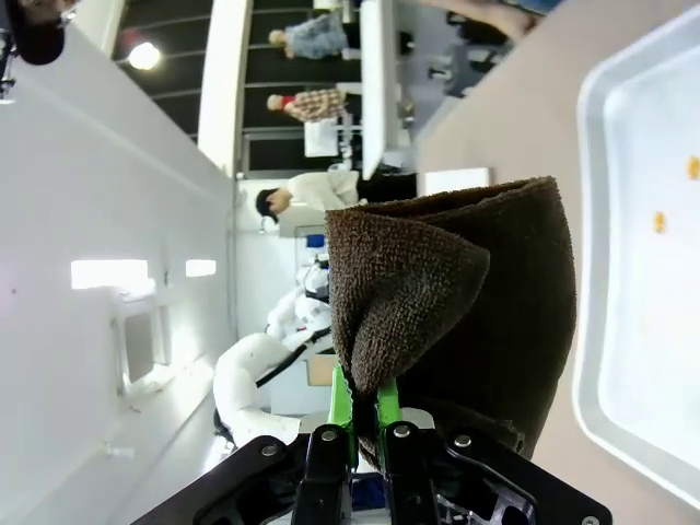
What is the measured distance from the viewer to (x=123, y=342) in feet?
8.418

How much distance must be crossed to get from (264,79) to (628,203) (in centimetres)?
635.4

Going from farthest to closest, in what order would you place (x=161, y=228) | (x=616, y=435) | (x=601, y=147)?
1. (x=161, y=228)
2. (x=601, y=147)
3. (x=616, y=435)

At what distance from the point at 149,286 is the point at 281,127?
3.892 meters

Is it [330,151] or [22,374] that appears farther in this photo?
[330,151]

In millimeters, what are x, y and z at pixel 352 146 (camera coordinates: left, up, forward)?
(-35, 1581, 4916)

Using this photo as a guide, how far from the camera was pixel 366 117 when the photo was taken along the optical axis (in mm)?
2033

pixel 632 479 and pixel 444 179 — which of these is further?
pixel 444 179

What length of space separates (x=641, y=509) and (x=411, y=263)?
1.174ft

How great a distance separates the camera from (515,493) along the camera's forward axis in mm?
75

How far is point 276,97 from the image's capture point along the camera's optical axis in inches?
173.39

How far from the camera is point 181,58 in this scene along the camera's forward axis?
523.2 cm

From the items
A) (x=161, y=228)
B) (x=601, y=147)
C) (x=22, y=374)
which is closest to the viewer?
(x=601, y=147)

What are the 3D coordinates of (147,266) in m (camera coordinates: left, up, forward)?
(1.726, 0.034, 3.101)

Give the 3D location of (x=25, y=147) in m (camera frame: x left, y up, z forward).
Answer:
(1.672, 0.635, 1.491)

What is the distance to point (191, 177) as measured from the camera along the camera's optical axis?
4266 millimetres

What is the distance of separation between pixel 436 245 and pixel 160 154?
12.739ft

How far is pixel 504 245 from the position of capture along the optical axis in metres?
0.135

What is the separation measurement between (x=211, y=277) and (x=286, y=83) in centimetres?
318.1

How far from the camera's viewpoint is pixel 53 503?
4.606 feet

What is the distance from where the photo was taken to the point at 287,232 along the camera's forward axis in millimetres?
6118

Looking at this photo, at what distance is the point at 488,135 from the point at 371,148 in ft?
4.797

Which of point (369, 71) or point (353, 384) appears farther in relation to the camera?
point (369, 71)
